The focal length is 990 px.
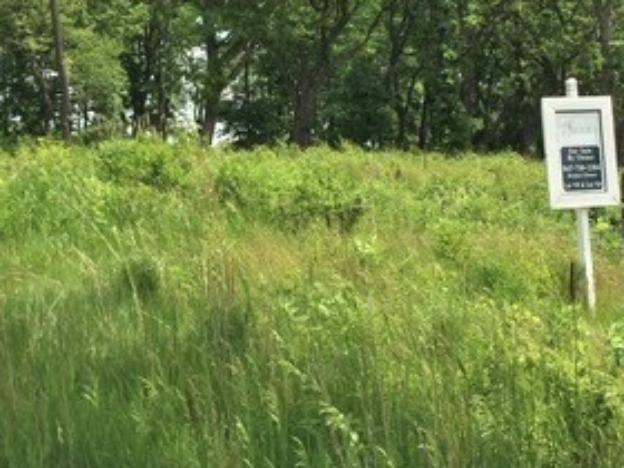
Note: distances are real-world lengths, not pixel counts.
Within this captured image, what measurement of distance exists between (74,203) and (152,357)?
4902 mm

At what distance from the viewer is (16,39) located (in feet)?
134

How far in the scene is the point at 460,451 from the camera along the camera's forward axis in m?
3.99

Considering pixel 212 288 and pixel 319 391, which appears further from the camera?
pixel 212 288

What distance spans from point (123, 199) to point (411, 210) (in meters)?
4.48

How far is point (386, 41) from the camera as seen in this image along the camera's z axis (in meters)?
44.5

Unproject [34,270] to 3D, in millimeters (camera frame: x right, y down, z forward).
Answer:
(-2225, 289, 7920)

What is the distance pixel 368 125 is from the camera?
45469mm

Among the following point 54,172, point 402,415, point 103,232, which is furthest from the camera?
point 54,172

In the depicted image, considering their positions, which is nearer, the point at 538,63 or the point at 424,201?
the point at 424,201

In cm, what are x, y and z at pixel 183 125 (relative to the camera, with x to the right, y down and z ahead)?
(-145, -123, 1110)

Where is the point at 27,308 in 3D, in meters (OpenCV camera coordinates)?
(-1.84, 0.48, 6.41)

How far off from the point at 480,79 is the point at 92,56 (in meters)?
19.2

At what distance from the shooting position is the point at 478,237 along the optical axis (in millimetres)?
11548

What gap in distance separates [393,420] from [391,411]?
0.05 meters

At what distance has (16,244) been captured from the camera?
909 centimetres

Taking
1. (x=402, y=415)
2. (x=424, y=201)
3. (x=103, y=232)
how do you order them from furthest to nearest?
(x=424, y=201)
(x=103, y=232)
(x=402, y=415)

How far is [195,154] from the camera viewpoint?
10285 millimetres

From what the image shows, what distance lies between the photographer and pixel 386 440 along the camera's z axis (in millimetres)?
4063

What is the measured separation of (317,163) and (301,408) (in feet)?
39.0

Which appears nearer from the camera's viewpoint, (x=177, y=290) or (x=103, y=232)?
(x=177, y=290)

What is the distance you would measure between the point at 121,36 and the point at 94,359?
41.4 m

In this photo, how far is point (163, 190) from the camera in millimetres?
10970
